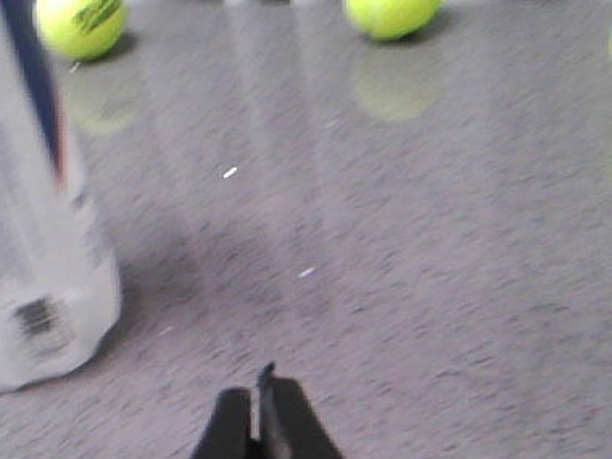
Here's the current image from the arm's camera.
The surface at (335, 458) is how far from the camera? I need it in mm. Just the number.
91

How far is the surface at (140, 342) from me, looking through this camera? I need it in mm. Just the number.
340

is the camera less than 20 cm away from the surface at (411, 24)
Nope

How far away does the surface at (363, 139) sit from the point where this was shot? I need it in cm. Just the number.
46.2

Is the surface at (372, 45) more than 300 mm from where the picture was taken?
Yep

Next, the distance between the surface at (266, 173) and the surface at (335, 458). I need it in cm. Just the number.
35.9

